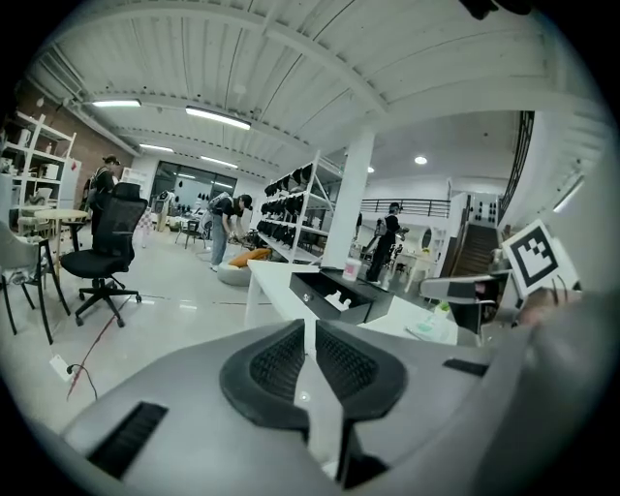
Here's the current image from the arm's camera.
Say which is more distant from the camera: the spot at pixel (275, 294) or the spot at pixel (234, 292).

The spot at pixel (234, 292).

the depth at the spot at pixel (238, 125)? Give it in metres.

Approx. 2.06 meters.

If I'm looking through this camera, how far away is the spot at pixel (195, 187)? Give it in metres.

Approx. 4.70 meters.

what depth is the spot at pixel (232, 190) at
Give it in metres.

Approx. 5.06 meters.

hey which is further back, the spot at pixel (266, 181) or the spot at pixel (312, 191)

The spot at pixel (266, 181).

Between the spot at pixel (195, 187) and the spot at pixel (232, 190), how far is it? Give it in metres.

Approx. 1.64 meters.

What's the spatial distance between the spot at pixel (234, 292) and the spot at pixel (238, 125)? Give it in metres.

Approx. 2.88 meters.

